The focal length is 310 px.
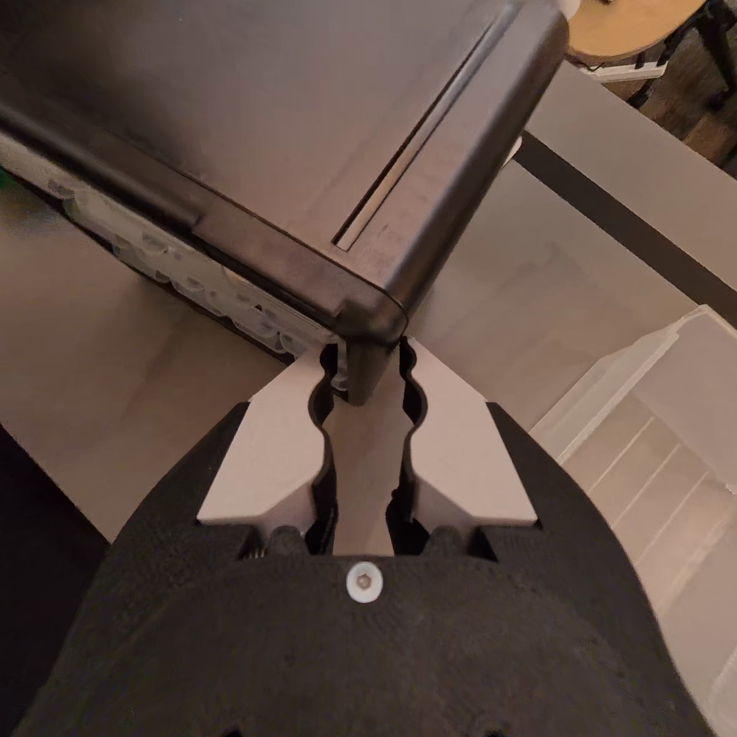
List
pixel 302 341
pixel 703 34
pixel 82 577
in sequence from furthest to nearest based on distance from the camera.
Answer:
pixel 703 34 → pixel 82 577 → pixel 302 341

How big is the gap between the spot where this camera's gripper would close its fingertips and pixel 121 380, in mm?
271

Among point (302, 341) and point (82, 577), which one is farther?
point (82, 577)

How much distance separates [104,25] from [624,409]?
436 mm

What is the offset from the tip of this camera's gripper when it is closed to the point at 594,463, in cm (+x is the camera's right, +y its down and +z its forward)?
(21.8, 10.7, 14.7)

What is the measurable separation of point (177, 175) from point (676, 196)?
1.767 ft

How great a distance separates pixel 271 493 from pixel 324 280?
0.06m

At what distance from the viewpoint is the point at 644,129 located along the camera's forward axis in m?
0.40

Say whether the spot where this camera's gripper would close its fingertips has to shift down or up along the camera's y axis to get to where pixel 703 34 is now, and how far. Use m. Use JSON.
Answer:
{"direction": "up", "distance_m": 1.282}

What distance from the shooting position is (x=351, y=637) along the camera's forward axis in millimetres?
44

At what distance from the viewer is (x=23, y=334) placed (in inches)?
11.51

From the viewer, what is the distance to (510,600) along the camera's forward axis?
0.156ft

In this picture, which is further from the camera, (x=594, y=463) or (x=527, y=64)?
(x=594, y=463)

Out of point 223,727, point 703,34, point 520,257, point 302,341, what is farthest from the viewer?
point 703,34

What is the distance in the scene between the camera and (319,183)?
9.7cm

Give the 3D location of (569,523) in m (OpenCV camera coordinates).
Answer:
(0.040, 0.031, 0.062)

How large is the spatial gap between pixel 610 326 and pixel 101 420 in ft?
1.69

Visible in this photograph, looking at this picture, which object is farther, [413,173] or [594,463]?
[594,463]

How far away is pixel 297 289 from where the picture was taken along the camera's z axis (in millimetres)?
91

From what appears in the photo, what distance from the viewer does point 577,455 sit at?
11.88 inches

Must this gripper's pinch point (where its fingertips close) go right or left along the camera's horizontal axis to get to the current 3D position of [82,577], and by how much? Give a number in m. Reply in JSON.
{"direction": "left", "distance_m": 0.241}

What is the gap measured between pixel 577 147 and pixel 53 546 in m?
0.69

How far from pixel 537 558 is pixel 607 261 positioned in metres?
0.41

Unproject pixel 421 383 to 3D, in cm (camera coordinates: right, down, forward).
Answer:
(1.7, 0.5, 10.1)

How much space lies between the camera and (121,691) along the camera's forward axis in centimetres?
3.9

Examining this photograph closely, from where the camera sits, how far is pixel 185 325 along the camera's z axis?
0.30 m

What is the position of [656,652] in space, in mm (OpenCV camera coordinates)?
(43, 42, 46)
